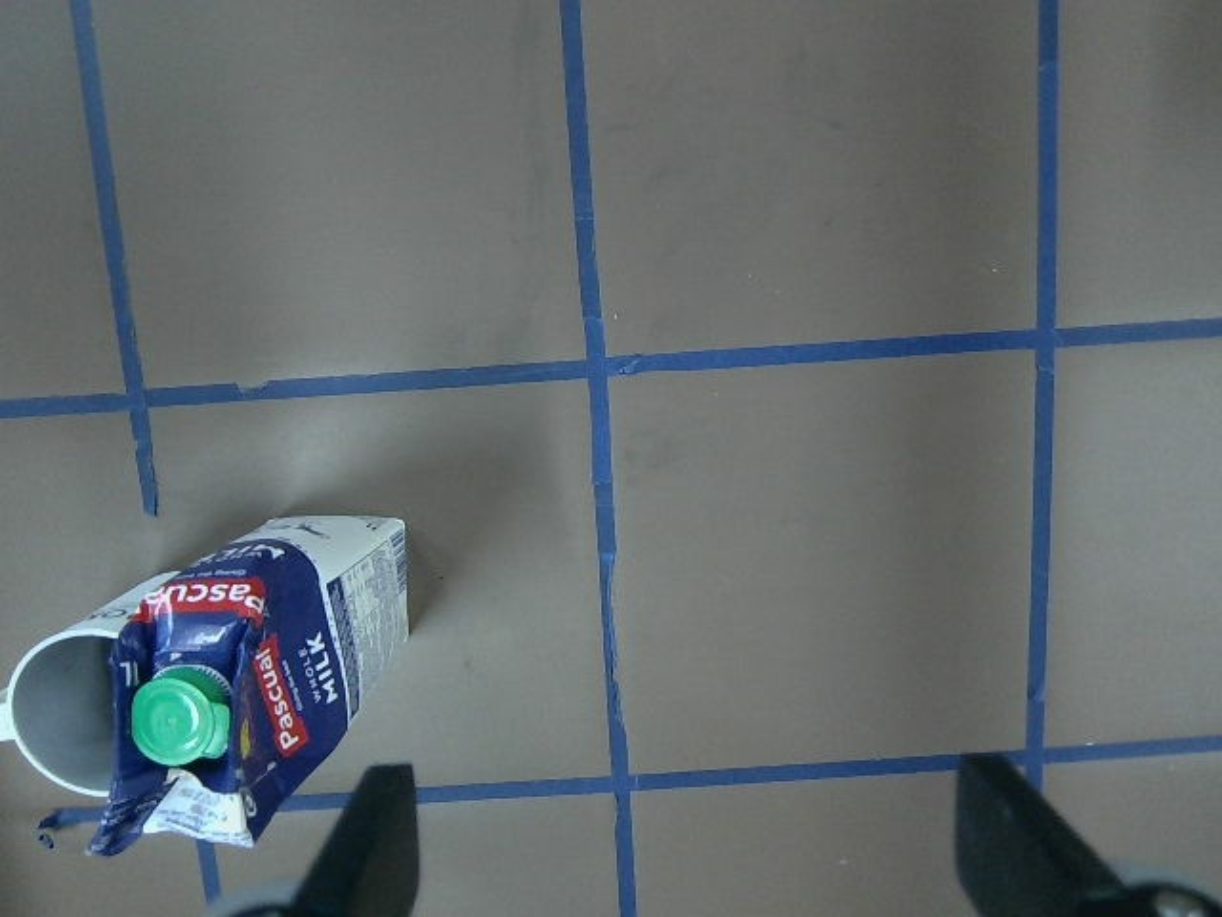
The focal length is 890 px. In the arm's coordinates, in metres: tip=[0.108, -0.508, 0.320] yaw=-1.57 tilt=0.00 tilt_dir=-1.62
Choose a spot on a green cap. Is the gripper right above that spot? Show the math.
Green cap: at (180, 711)
Where the gripper would land: (637, 500)
Error right in the image: about -0.158 m
Error up in the image: about -0.038 m
Image right, in the arm's axes = (cos(yaw), sin(yaw)) = (cos(-1.57), sin(-1.57)) = (0.001, -1.000)
Image up, in the arm's axes = (-sin(yaw), cos(yaw)) = (1.000, 0.001)
Move = error right * image right + error up * image up = -0.158 * (0.001, -1.000) + (-0.038) * (1.000, 0.001) = (-0.038, 0.158) m
Goal = tip + move = (0.108, -0.508) + (-0.038, 0.158) = (0.070, -0.350) m
Length of the move = sqrt((-0.038)^2 + 0.158^2) = 0.163 m
Lined up (within 0.02 m)? 0.163 >= 0.02, so no
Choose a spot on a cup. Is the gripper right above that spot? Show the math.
Cup: at (58, 715)
Where the gripper would land: (637, 500)
Error right in the image: about -0.280 m
Error up in the image: about -0.087 m
Image right, in the arm's axes = (cos(yaw), sin(yaw)) = (cos(-1.57), sin(-1.57)) = (0.001, -1.000)
Image up, in the arm's axes = (-sin(yaw), cos(yaw)) = (1.000, 0.001)
Move = error right * image right + error up * image up = -0.280 * (0.001, -1.000) + (-0.087) * (1.000, 0.001) = (-0.087, 0.280) m
Goal = tip + move = (0.108, -0.508) + (-0.087, 0.280) = (0.021, -0.228) m
Length of the move = sqrt((-0.087)^2 + 0.280^2) = 0.293 m
Lined up (within 0.02 m)? 0.293 >= 0.02, so no
